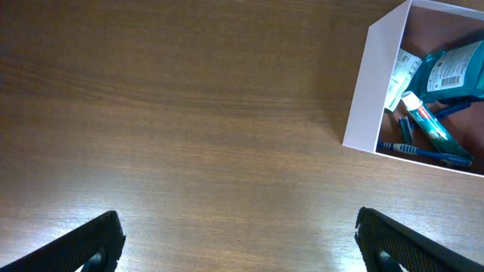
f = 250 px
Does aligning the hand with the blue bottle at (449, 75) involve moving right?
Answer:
Yep
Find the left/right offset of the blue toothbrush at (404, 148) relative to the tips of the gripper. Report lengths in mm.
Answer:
Right by 250 millimeters
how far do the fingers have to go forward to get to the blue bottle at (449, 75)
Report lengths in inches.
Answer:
9.5 inches
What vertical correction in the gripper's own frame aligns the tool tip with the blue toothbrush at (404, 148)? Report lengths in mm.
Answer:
Down by 110 millimeters
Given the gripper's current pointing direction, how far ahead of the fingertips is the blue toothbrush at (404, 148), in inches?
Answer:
10.3 inches
